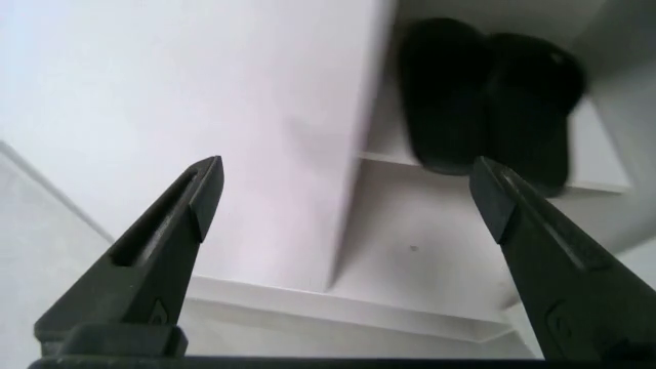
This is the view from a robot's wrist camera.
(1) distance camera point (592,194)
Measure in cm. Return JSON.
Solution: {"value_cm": 34.7}
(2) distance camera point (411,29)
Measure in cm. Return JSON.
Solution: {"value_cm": 38.4}
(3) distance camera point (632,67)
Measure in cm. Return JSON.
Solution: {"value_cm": 32.1}
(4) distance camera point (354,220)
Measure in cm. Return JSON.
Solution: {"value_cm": 50.2}
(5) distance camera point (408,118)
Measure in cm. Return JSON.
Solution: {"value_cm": 32.9}
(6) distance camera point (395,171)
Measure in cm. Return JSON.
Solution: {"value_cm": 54.1}
